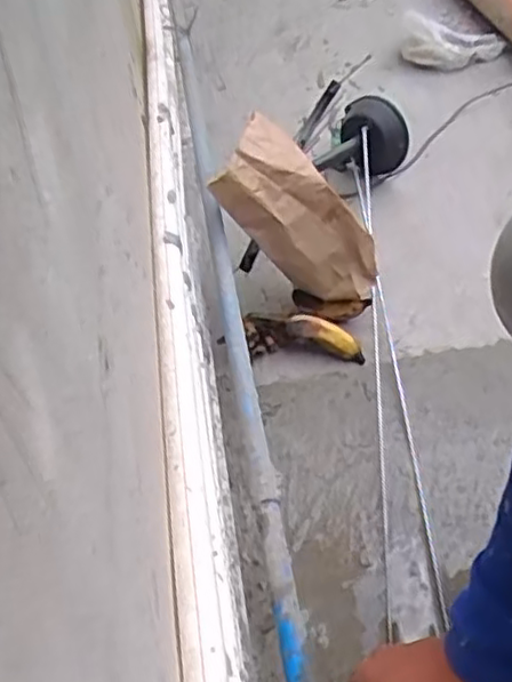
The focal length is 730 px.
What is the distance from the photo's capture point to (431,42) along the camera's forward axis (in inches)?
53.91

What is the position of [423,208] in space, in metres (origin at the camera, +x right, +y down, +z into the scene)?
(0.251, -0.199, 1.099)

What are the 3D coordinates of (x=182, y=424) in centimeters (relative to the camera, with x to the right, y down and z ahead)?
(-5.4, 6.0, 53.0)

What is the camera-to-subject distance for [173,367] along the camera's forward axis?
0.566 metres

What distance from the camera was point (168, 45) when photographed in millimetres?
1126

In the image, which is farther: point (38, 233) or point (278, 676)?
point (278, 676)

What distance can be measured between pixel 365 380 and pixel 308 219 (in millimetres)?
204

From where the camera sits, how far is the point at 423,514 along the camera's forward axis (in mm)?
746

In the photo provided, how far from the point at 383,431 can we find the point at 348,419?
0.042 meters

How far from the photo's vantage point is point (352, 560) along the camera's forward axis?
728 mm

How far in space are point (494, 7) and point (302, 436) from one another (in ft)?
3.289

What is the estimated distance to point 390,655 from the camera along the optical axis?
1.724 feet

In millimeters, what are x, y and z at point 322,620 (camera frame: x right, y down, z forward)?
(63, 264, 695)

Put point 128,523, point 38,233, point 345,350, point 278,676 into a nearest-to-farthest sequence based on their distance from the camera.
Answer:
point 38,233
point 128,523
point 278,676
point 345,350

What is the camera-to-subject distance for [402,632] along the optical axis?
0.680 metres

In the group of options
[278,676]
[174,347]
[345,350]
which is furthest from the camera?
[345,350]

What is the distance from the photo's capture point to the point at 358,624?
0.690 meters

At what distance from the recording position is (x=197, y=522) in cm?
48.1

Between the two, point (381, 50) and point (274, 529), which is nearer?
point (274, 529)

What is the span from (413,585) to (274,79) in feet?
3.245

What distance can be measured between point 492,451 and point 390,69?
34.20 inches

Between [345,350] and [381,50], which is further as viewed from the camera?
[381,50]

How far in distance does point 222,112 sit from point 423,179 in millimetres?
371
